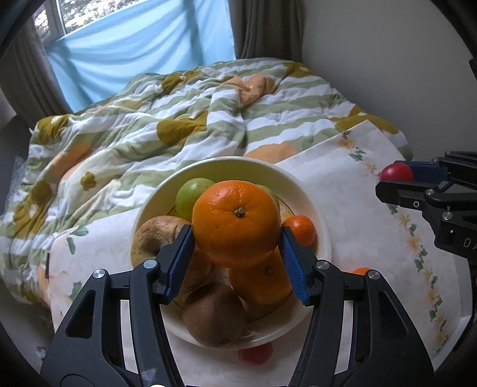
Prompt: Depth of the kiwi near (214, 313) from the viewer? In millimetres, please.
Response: 105 millimetres.

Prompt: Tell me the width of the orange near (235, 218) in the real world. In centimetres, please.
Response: It's about 5.2 centimetres across.

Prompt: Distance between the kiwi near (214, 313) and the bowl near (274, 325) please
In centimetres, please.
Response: 5.7 centimetres or so.

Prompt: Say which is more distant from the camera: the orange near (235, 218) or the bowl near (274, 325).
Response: The bowl is the farther one.

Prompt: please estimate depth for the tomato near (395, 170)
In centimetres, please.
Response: 10.2 centimetres or so.

